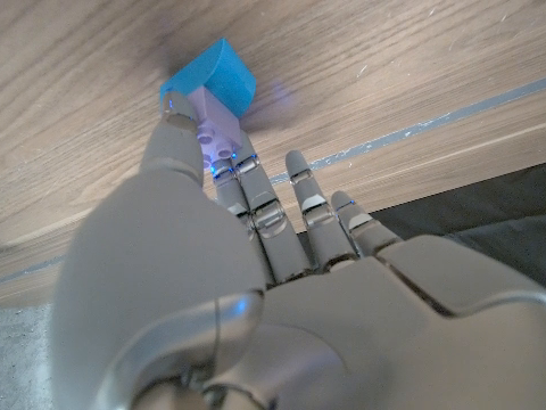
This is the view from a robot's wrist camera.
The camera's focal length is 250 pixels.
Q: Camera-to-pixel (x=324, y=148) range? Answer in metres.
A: 0.250 m.
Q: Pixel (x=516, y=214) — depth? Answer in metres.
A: 0.425 m.
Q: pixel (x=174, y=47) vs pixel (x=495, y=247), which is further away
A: Pixel (x=495, y=247).
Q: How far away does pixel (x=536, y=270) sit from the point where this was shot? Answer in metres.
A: 0.396 m.
